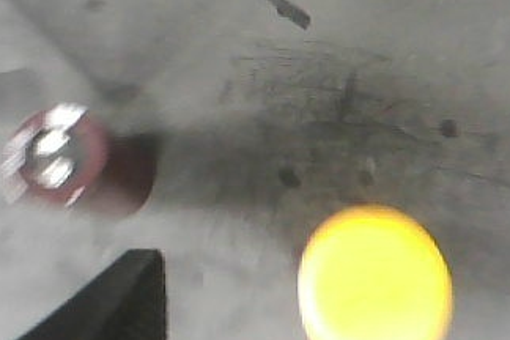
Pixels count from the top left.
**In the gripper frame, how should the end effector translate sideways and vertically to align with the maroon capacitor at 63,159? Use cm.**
left by 9 cm; down by 3 cm

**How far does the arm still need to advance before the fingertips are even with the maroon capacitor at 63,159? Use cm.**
11 cm

